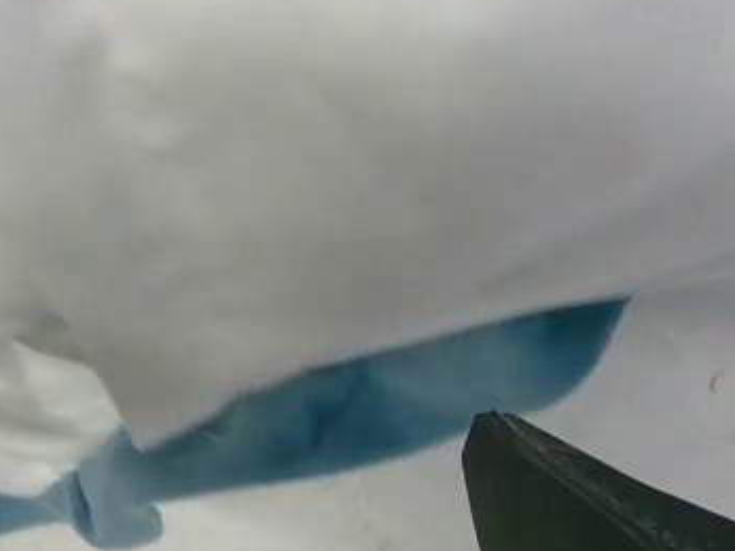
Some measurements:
### Depth to the surface at (x=731, y=376), please. Reply in plain English.
It's roughly 30.9 centimetres from the lens.

### I need to know which of the surface at (x=214, y=28) and the surface at (x=719, y=429) is farther from the camera. Reply in plain English.
The surface at (x=719, y=429) is further away.

### What is the Euclidean distance between the surface at (x=731, y=376) and the surface at (x=399, y=90)? Reply in plain English.
Roughly 19.9 centimetres.

### Is the surface at (x=248, y=524) farther from the camera than the surface at (x=405, y=157)? (Y/N)
Y

### How long would a straight line from the surface at (x=214, y=28) to the surface at (x=719, y=429) be? Reply in plain English.
It's about 23.4 centimetres.

### Distance of the surface at (x=545, y=94) from the lens? Reply in plain English.
15.9 centimetres from the camera.

### Say the depth of the surface at (x=399, y=90). Reply in plain English.
The depth is 15.3 centimetres.

